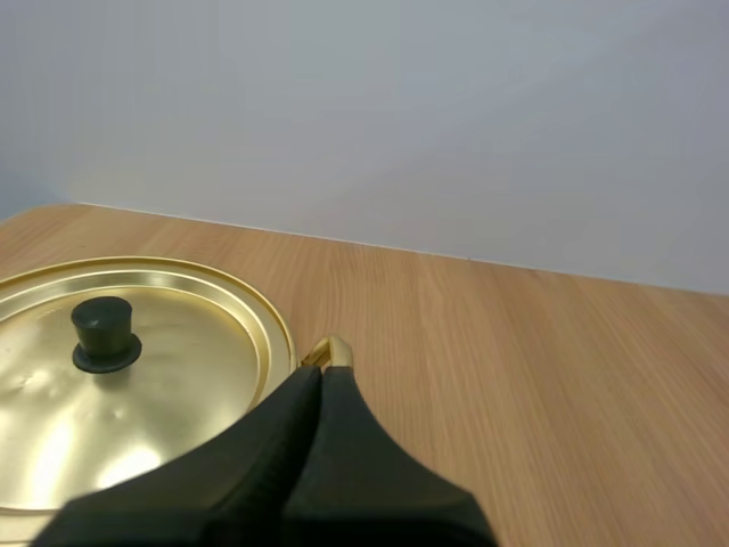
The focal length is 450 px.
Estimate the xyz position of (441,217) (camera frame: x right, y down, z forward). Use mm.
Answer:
(74, -60, 477)

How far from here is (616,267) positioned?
0.50 m

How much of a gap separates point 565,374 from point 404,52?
306 millimetres

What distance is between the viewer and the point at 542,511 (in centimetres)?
24.8

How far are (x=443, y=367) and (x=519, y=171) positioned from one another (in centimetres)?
22.6

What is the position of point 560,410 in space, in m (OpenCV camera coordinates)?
(0.136, 0.100, 0.319)

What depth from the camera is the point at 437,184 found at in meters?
0.46

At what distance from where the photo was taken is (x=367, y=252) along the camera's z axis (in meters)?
0.48

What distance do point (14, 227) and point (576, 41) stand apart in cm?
54.9

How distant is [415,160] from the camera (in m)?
0.45

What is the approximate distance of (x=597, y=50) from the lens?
386 mm

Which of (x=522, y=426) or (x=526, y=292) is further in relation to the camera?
(x=526, y=292)

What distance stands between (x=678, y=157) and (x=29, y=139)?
2.147 feet

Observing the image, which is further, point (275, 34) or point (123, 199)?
point (123, 199)

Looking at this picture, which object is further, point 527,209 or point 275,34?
point 527,209

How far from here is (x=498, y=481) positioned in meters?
0.26

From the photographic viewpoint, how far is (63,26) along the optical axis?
390mm
